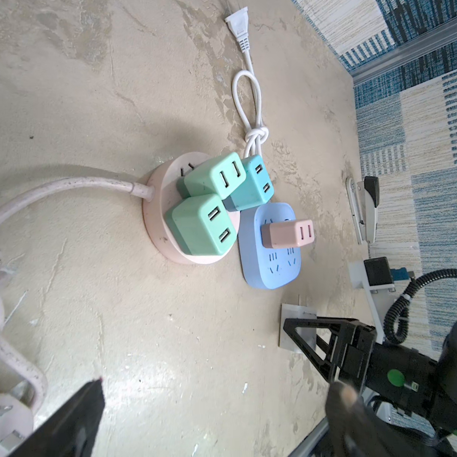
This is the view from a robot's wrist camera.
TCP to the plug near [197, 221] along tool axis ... 10 cm
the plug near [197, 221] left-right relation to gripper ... left
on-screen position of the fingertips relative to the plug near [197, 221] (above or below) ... below
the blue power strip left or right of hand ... right
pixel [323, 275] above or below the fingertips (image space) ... above
